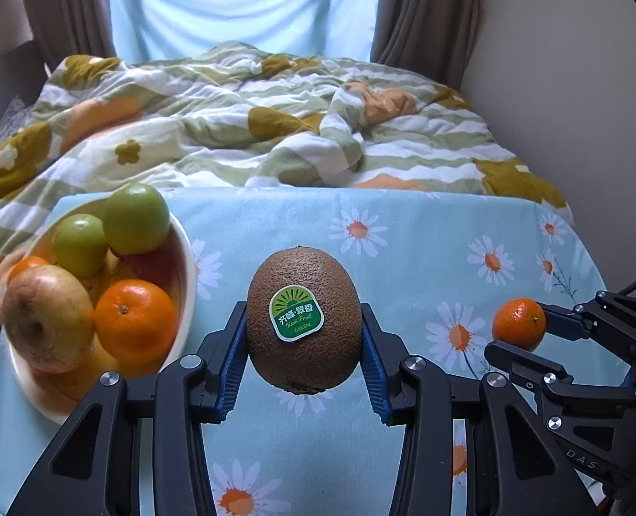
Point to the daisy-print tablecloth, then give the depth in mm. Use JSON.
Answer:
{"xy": [397, 251], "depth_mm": 246}

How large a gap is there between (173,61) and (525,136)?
143.0cm

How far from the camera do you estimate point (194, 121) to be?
560 mm

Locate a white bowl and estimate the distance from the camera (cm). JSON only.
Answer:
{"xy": [185, 278], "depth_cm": 17.3}

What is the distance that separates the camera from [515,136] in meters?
0.782

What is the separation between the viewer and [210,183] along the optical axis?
1.550 ft

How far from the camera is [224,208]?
252 millimetres

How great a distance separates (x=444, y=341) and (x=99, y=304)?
0.250 metres

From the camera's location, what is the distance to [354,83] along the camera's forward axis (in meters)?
0.728

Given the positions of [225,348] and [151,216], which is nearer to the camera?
[225,348]

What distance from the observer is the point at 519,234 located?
27.7 cm

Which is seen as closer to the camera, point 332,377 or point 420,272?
point 332,377

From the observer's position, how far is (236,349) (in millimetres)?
89

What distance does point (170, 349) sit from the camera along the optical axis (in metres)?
0.152

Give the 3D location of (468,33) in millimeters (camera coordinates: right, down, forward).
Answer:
(698, -977, 814)

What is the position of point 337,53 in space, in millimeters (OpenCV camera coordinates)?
(110, -1020, 1137)

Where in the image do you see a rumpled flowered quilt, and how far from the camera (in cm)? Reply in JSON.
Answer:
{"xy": [261, 119], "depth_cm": 57.2}

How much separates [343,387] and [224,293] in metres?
0.113

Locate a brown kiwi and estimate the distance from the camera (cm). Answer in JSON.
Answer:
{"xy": [304, 319], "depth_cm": 9.7}

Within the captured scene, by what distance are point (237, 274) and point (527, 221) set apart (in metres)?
0.354

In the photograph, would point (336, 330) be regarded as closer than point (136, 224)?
Yes
